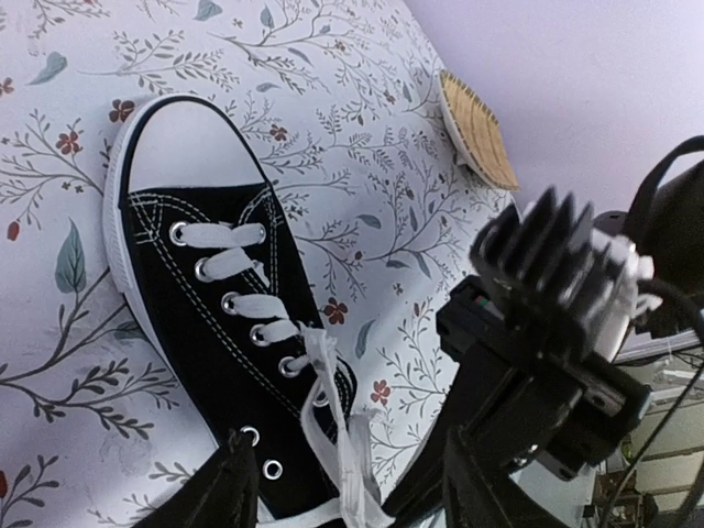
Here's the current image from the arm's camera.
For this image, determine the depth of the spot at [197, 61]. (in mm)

204

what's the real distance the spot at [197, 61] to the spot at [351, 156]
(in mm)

138

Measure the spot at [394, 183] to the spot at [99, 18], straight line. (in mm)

261

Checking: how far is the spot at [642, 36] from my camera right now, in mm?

396

